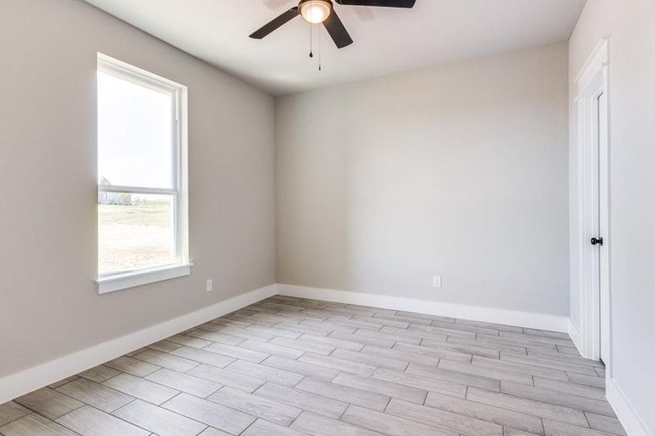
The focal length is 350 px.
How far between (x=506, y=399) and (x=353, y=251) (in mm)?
2371

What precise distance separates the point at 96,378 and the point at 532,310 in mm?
3791

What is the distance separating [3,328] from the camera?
2.05 m

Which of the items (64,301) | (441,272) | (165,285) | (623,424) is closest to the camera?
(623,424)

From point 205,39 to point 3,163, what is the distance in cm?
187

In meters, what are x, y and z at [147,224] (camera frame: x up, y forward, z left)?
(-0.06, 3.08, 1.63)

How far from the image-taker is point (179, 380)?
2.38 meters

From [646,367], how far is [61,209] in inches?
136

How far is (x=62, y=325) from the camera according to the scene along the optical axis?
2.35 meters

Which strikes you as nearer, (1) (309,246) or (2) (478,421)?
(2) (478,421)

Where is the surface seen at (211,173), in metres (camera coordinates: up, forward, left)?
(0.48, 3.68, 1.26)

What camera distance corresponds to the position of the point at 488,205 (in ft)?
12.1

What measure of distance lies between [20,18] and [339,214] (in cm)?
337

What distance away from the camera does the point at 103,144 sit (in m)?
2.66

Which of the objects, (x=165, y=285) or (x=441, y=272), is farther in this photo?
(x=441, y=272)

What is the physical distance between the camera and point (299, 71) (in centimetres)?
385

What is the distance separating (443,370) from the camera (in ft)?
8.54

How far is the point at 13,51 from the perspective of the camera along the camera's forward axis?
2070 mm

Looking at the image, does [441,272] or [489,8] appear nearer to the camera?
[489,8]

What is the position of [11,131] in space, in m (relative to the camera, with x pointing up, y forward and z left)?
(0.54, 2.06, 1.98)

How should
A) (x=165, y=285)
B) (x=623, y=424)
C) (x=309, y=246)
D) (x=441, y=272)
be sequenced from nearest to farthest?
(x=623, y=424), (x=165, y=285), (x=441, y=272), (x=309, y=246)

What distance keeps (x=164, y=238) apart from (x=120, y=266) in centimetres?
51

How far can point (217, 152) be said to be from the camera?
148 inches
